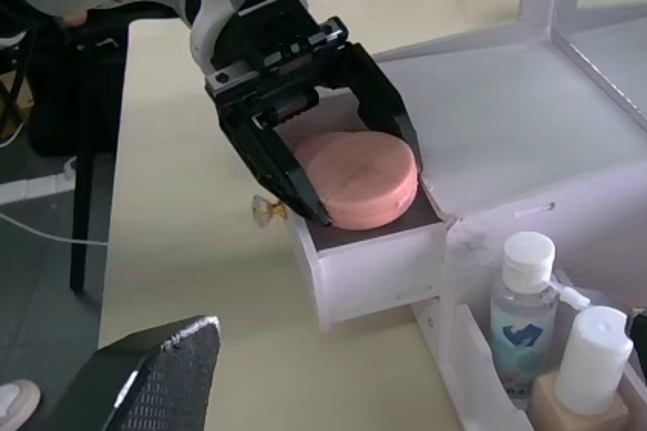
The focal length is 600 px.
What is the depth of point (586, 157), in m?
0.30
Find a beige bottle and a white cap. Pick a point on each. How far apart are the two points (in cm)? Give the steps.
Beige bottle: pixel (577, 410), depth ≈ 25.5 cm
White cap: pixel (598, 352), depth ≈ 23.4 cm
Offset across the image ≈ 2.7 cm
Depth offset = 25.5 − 23.4 = 2.1 cm
Distance = √(offset across the image² + depth offset²) = √(2.7² + 2.1²) = 3.4 cm
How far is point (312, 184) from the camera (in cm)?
28.3
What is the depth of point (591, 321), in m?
0.24
